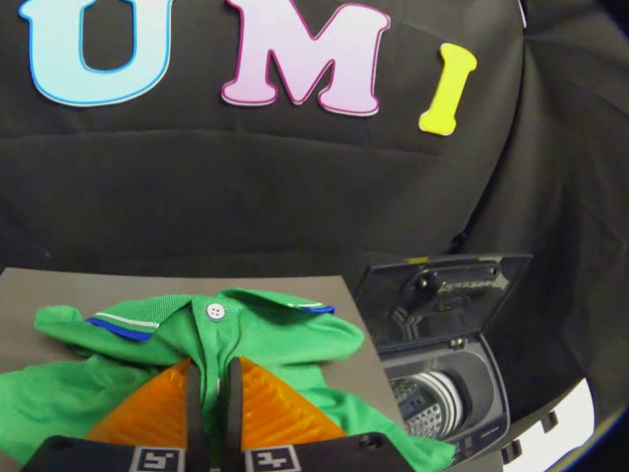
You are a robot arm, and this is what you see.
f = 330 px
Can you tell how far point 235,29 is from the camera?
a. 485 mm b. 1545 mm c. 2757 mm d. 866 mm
a
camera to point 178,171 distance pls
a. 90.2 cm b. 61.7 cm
b
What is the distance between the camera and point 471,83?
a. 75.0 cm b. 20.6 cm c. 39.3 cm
a
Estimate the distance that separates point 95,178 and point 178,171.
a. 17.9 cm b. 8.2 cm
a
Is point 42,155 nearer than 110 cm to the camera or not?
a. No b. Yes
b
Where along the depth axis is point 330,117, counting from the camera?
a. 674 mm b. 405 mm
a
